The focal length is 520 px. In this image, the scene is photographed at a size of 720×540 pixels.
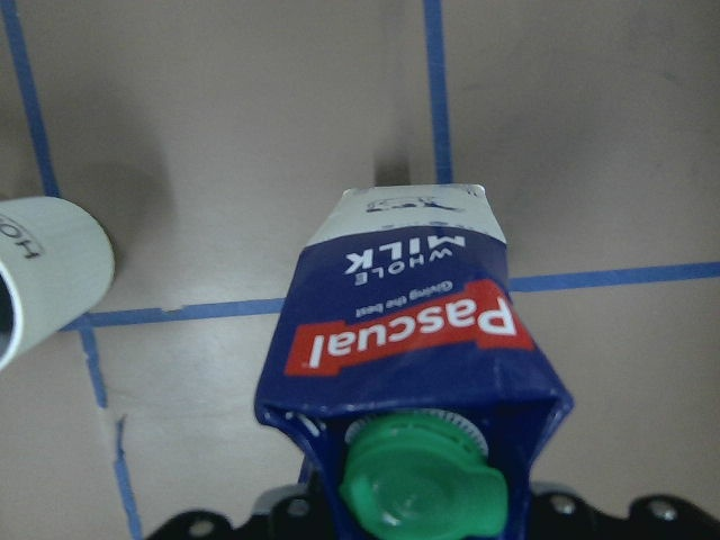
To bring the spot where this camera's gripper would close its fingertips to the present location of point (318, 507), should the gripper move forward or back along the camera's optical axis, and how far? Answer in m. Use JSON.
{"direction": "back", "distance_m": 0.047}

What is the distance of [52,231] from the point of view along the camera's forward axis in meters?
0.29

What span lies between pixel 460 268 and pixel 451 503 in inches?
2.35

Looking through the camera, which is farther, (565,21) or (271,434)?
(271,434)

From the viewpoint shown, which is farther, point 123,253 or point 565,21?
point 123,253

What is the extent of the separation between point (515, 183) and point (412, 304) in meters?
0.21

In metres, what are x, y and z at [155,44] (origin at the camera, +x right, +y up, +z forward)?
(-0.118, 0.131, 0.300)

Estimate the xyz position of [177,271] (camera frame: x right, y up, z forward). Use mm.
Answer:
(-118, 0, 335)

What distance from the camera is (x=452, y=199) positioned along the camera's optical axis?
8.26 inches

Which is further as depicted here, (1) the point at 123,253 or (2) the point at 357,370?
(1) the point at 123,253

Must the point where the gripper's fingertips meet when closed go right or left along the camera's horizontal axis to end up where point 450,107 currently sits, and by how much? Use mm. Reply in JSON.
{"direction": "right", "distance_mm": 39}

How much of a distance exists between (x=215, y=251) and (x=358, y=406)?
24.9 centimetres

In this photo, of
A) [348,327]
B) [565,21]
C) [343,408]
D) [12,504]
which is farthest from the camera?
[12,504]

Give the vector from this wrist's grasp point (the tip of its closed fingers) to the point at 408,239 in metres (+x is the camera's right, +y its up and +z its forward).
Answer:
(0.003, 0.068, 0.003)

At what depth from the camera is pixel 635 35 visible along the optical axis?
0.939ft

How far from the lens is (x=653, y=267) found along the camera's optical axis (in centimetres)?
32.0

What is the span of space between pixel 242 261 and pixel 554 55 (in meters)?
0.22

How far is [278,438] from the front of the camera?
1.188ft

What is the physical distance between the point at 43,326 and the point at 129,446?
13.9cm

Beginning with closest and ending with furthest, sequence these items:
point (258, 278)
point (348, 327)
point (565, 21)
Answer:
point (348, 327) < point (565, 21) < point (258, 278)

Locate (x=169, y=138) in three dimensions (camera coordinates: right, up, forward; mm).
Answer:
(-116, 80, 314)

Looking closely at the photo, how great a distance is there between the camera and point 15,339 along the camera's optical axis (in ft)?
0.82

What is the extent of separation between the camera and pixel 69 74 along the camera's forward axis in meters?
0.31

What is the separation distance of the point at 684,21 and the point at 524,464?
0.29 m

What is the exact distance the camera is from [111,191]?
32.5 centimetres

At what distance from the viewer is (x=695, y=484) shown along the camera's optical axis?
35.7cm

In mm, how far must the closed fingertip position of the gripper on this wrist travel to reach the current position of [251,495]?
255
